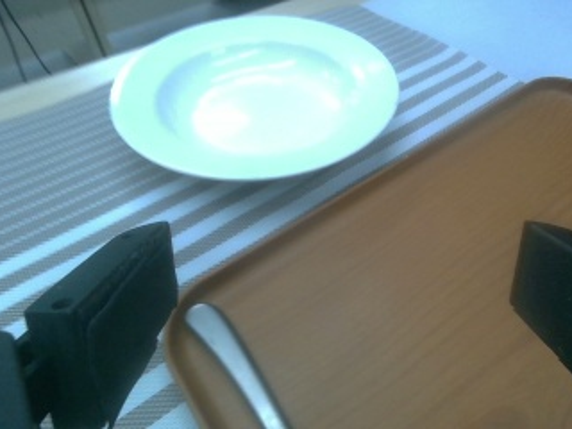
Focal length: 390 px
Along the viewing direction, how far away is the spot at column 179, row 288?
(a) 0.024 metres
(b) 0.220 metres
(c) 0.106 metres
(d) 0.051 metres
b

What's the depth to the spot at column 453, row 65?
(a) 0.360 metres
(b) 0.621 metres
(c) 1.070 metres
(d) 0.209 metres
a

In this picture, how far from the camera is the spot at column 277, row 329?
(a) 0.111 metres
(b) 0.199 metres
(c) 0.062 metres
b

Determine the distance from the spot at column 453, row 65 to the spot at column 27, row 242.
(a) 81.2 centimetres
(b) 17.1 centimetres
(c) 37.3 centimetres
c

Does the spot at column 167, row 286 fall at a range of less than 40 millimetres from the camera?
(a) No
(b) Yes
a

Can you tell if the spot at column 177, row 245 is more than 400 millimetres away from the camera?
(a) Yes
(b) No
b

